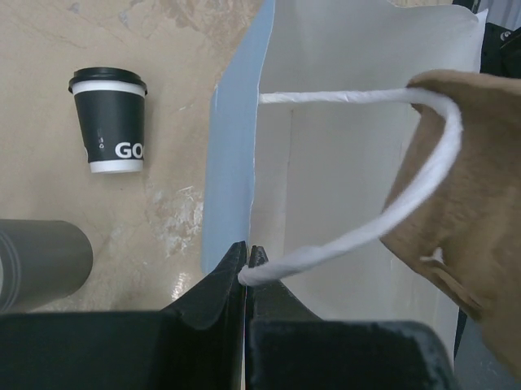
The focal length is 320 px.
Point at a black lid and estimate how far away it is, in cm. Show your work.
Location: (102, 72)
Edges: (71, 79), (142, 80)
Size in pixels = sqrt((142 - 71)^2 + (80 - 79)^2) = 71 px
Real size ≈ 7.8 cm
Distance from the camera = focal length * real size / size in pixels = 320 * 7.8 / 71 = 35.2 cm
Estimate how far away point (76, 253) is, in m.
0.388
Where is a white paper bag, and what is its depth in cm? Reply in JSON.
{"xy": [299, 175], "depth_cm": 26.9}
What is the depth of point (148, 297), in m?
0.425
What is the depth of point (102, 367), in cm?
2.9
